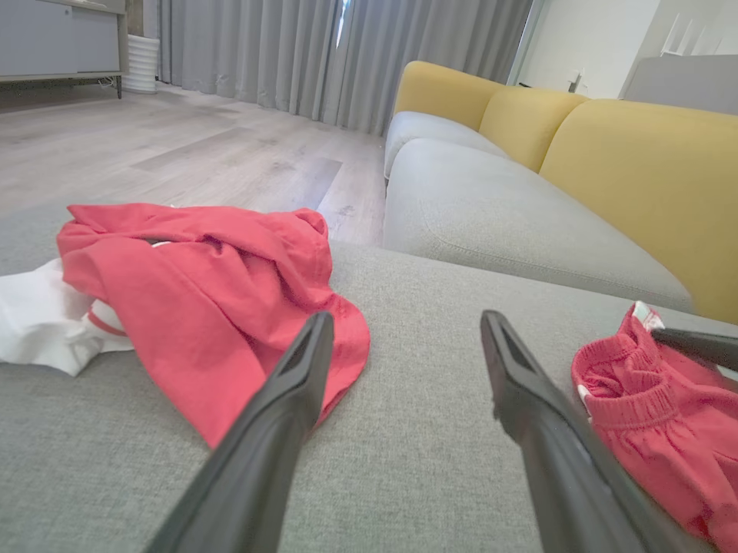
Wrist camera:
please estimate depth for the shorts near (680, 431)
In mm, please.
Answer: Roughly 185 mm from the viewpoint.
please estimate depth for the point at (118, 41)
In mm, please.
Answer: The point at (118, 41) sits about 2360 mm away.
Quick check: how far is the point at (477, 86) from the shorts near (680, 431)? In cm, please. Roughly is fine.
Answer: About 275 cm, straight-line.
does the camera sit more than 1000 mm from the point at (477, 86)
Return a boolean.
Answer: true
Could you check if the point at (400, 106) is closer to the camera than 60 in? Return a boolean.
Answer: false
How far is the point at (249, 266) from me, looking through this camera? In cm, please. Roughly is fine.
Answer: Around 24 cm.
